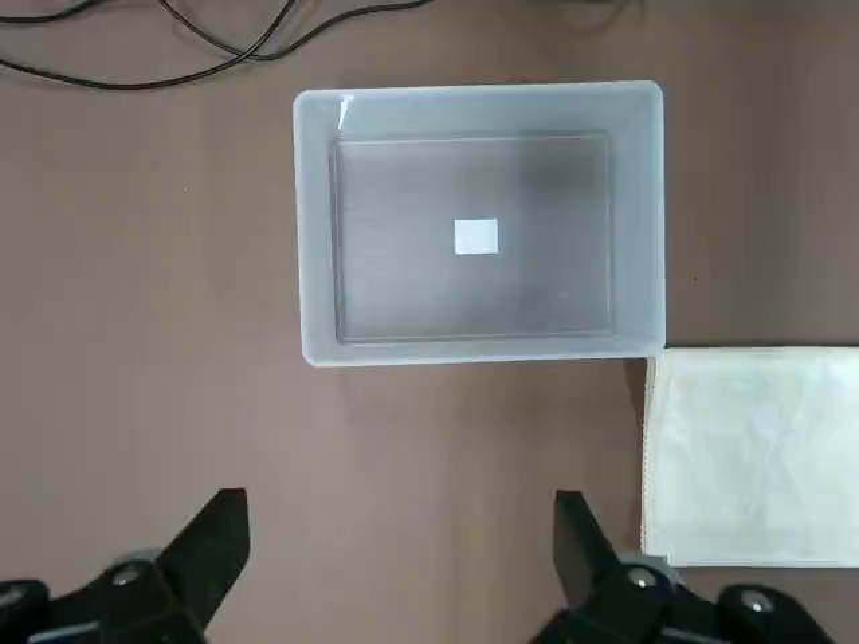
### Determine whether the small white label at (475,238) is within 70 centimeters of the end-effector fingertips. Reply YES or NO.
YES

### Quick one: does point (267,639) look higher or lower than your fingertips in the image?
lower

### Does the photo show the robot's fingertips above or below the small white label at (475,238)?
below

